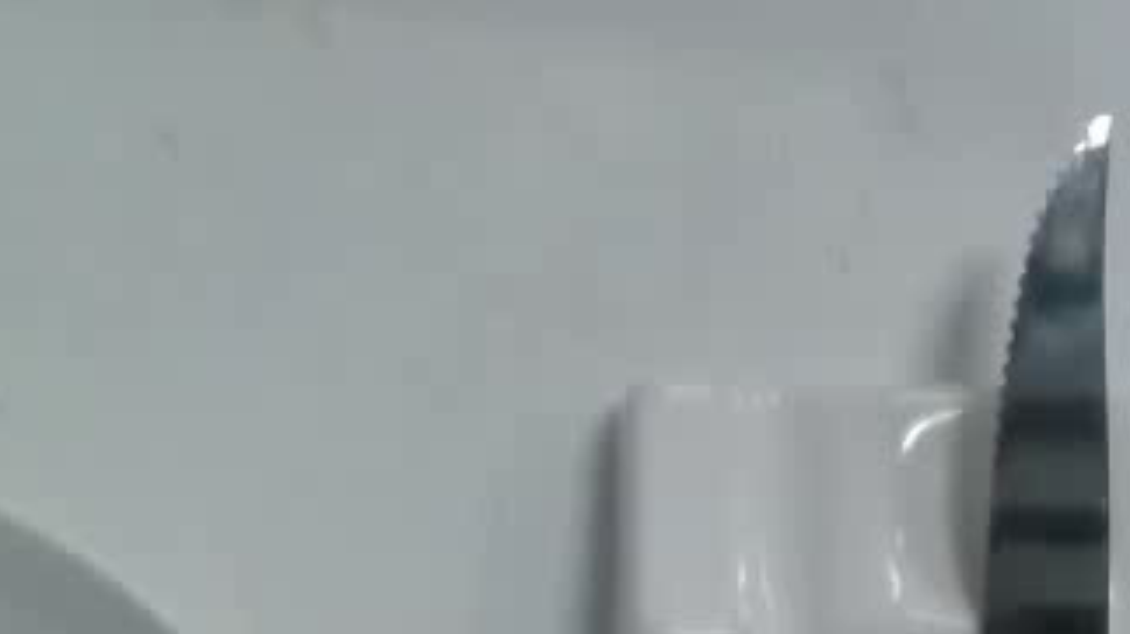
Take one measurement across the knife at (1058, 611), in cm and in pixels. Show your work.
Physical size ≈ 1.8 cm
Endpoints: (984, 611), (1107, 611)
Size in pixels = 1107 − 984 = 123 px
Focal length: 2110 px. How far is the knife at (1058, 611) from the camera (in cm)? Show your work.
Distance = focal length × physical size / size in pixels = 2110 × 1.8 / 123 = 30.9 cm
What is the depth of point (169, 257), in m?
0.319
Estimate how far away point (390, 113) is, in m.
0.330
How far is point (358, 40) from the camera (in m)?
0.332
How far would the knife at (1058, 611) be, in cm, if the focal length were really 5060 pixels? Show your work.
Distance = focal length × physical size / size in pixels = 5060 × 1.8 / 123 = 74.0 cm
